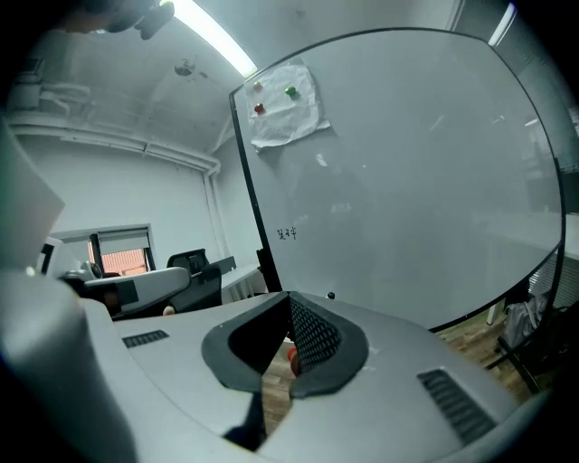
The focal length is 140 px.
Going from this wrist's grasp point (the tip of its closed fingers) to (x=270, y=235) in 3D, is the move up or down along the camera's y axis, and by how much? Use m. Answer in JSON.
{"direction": "up", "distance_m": 0.035}

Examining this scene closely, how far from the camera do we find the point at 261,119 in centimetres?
31.8

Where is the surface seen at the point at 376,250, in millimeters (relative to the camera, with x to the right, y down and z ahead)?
(179, 46, 252)

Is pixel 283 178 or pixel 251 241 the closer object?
pixel 283 178

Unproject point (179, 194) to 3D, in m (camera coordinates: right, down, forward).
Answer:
(-1.873, -0.574, 1.931)

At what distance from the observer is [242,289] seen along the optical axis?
251.7 centimetres

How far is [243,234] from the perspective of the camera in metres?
2.54

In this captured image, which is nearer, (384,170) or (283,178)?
(384,170)

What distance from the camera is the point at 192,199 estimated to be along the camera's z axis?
7.023 feet

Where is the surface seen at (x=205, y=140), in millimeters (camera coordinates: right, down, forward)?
(-1810, -1904, 2389)

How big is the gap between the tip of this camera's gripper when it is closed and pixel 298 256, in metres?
0.22

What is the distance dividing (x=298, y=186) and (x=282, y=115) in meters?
0.20

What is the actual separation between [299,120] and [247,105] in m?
0.21

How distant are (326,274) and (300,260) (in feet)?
0.22

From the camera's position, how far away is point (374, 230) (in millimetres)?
250

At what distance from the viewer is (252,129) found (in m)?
0.33

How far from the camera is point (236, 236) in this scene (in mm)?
2597

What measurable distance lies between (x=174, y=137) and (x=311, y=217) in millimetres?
3233

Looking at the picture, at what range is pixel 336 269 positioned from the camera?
0.29 m

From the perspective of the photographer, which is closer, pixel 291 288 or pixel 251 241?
pixel 291 288

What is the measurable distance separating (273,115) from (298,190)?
0.22 meters

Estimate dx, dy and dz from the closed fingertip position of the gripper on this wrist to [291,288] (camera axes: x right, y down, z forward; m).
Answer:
(0.013, 0.102, 0.233)

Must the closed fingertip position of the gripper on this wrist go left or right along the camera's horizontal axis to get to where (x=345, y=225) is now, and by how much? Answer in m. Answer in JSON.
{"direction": "right", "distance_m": 0.123}

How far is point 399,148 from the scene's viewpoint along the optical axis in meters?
0.21

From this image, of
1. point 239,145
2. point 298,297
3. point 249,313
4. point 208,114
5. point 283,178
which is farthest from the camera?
point 208,114

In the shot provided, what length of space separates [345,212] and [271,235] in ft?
0.60

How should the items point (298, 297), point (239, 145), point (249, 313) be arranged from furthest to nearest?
point (239, 145) > point (298, 297) > point (249, 313)
